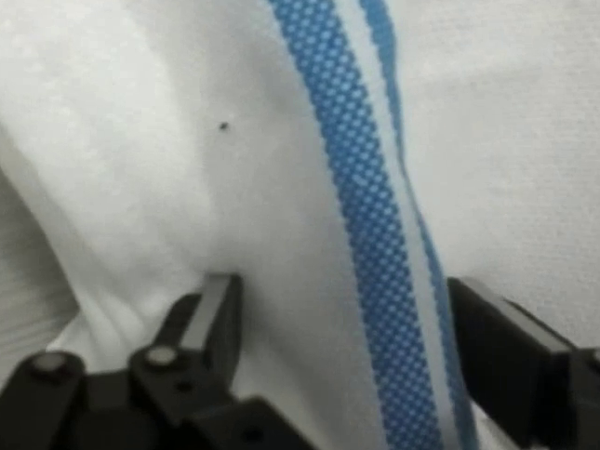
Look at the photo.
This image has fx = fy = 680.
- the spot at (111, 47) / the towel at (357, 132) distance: 2 in.
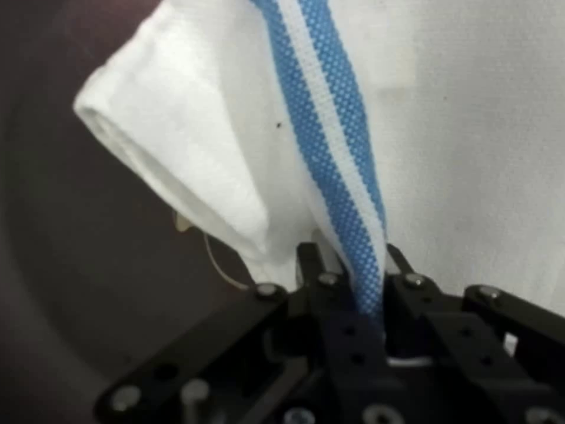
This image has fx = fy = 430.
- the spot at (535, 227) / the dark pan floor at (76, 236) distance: 7 in.
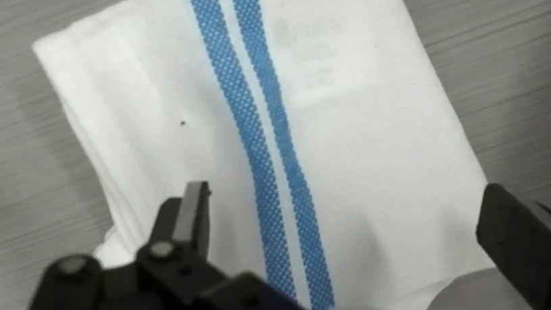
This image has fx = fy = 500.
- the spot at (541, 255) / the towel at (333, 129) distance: 3 in.
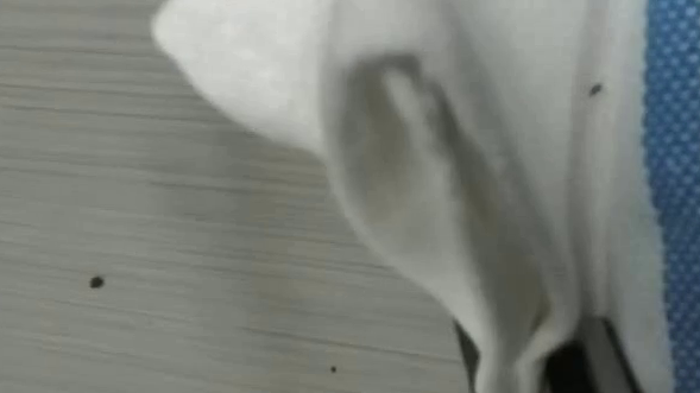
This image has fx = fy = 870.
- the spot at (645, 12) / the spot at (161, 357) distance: 8 in.
